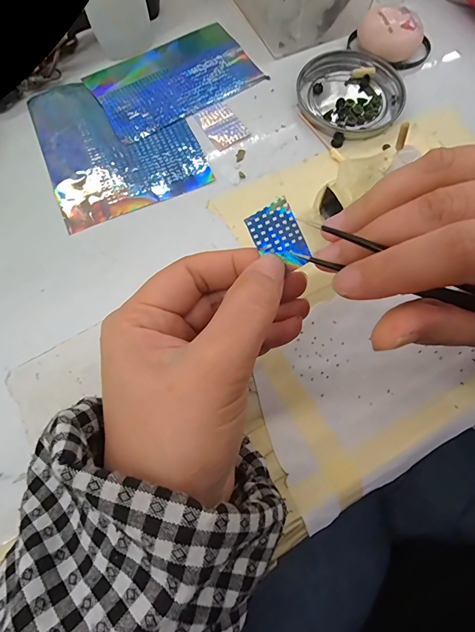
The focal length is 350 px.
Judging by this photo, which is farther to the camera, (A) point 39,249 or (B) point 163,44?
(B) point 163,44

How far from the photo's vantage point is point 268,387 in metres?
0.205

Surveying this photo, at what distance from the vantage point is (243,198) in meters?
0.244

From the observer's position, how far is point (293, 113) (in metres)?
0.267

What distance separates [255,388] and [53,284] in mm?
144

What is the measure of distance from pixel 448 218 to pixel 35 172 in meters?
0.262

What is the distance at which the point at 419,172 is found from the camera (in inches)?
5.05

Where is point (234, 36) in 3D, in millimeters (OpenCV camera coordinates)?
(-3, -231, 292)

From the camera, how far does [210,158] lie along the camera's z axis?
25.3 centimetres

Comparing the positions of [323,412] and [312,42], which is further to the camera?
[312,42]

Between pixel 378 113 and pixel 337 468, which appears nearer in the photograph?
pixel 337 468

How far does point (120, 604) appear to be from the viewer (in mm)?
102

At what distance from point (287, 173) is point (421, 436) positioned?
0.624 ft

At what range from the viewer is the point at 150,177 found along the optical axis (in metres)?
0.248

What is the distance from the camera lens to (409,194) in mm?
132

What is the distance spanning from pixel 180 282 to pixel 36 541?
0.106 m

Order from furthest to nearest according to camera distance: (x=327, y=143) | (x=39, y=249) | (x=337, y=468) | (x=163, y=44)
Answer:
1. (x=163, y=44)
2. (x=327, y=143)
3. (x=39, y=249)
4. (x=337, y=468)

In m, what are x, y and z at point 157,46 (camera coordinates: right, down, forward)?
(-0.065, -0.219, 0.287)

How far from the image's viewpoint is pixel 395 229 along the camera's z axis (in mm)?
129

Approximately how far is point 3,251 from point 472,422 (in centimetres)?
30.8

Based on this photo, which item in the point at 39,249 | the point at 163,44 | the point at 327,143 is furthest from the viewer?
the point at 163,44

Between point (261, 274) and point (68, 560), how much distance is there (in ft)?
0.388

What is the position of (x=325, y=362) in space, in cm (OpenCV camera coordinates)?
(5.2, 2.8, 21.0)
